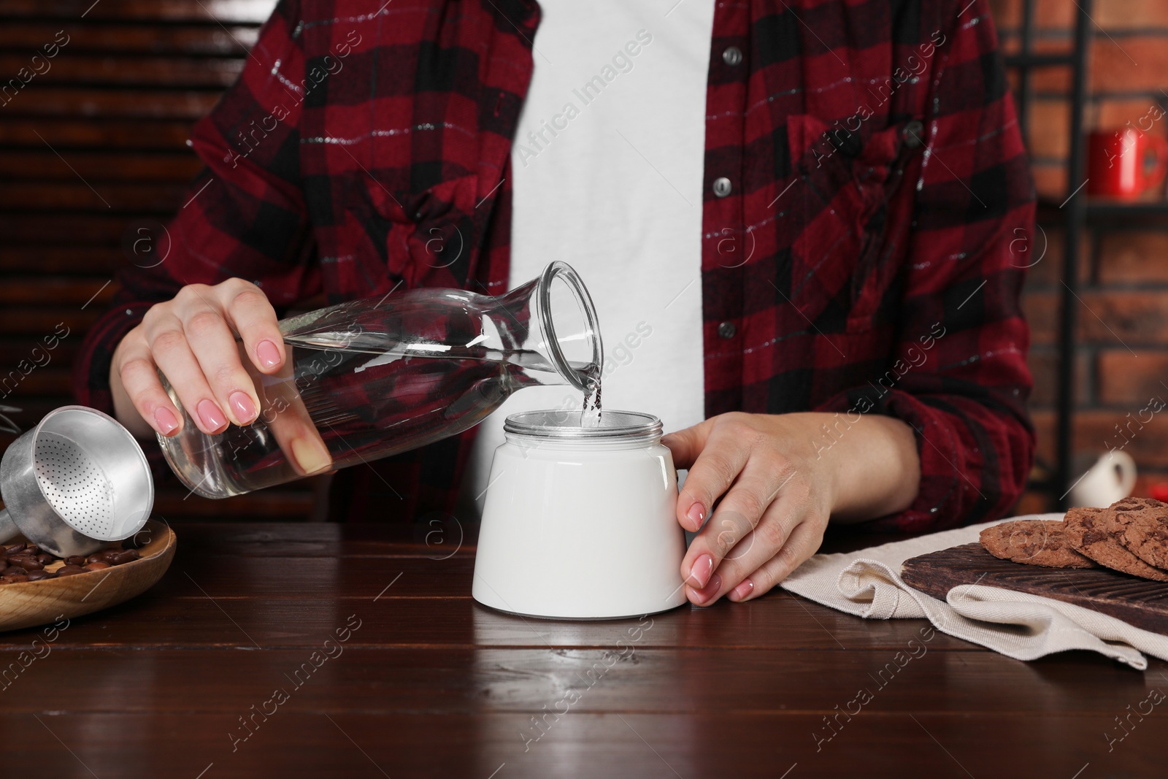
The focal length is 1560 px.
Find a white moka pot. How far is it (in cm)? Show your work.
Position in the image: (579, 520)
Edges: (556, 618), (607, 412)
Apparent span = √((607 - 556)² + (618 - 412)²) = 212 px
Actual span ≈ 9.4 cm
Distance = focal length · actual span / apparent span = 1560 · 9.4 / 212 = 69.2 cm
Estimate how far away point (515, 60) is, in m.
1.01
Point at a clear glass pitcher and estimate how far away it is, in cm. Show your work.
Position in the image: (393, 381)
Edges: (168, 461), (593, 307)
Apparent span = √((593 - 168)² + (461 - 307)²) = 452 px
Actual span ≈ 21.6 cm
Distance = focal length · actual span / apparent span = 1560 · 21.6 / 452 = 74.5 cm
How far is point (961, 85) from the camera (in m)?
1.01
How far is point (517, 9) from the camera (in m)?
1.02
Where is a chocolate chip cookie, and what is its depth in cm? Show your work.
Position in the image: (1033, 543)
Edges: (981, 533), (1093, 562)
Apparent span = √((1093 - 981)² + (562 - 533)²) = 116 px
Actual span ≈ 5.4 cm
Distance = focal length · actual span / apparent span = 1560 · 5.4 / 116 = 72.6 cm
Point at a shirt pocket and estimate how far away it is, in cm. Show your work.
Position in the image: (846, 217)
Edges: (839, 329), (853, 133)
Apparent span = √((853 - 839)² + (329 - 133)²) = 196 px
Actual span ≈ 12.7 cm
Distance = focal length · actual span / apparent span = 1560 · 12.7 / 196 = 101.1 cm
